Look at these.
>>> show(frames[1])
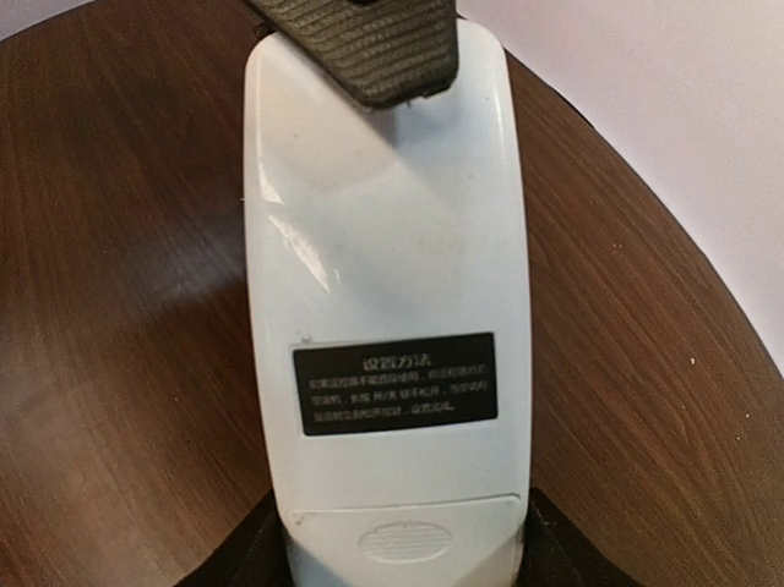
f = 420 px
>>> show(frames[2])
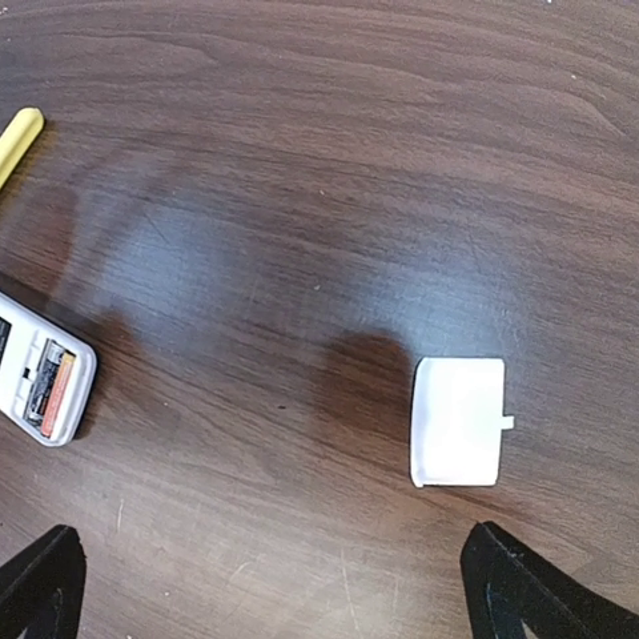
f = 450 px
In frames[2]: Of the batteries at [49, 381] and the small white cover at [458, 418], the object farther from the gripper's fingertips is the batteries.
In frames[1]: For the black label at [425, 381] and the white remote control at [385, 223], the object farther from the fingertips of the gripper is the white remote control.
